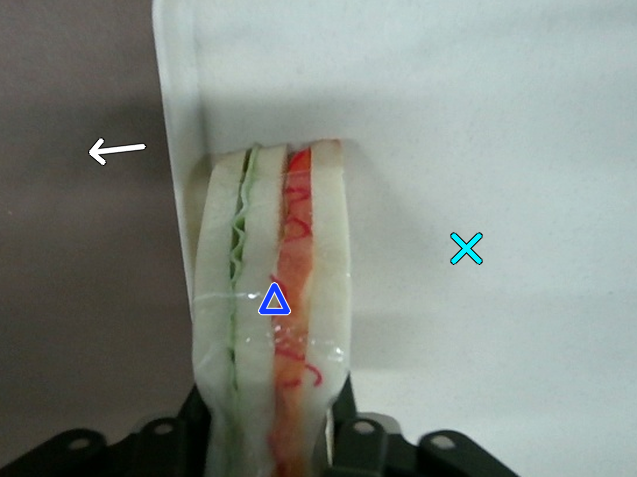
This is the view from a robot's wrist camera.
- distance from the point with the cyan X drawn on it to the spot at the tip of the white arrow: 15.7 cm.
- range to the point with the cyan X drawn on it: 18.5 cm.
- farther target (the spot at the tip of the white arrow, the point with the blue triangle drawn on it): The spot at the tip of the white arrow.
